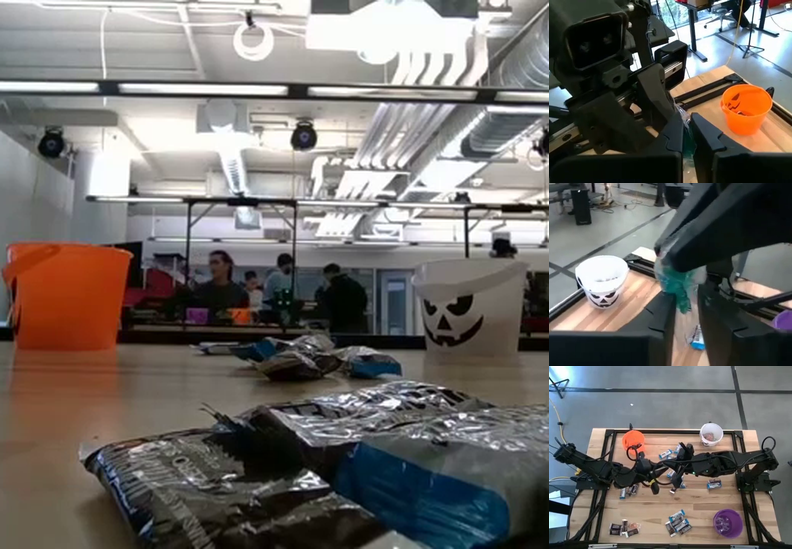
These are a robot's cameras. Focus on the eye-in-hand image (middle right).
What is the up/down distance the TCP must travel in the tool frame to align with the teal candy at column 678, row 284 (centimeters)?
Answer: up: 1.3
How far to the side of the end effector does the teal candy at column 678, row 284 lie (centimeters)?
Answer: left: 0.6
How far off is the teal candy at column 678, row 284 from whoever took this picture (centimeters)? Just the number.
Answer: 9.3
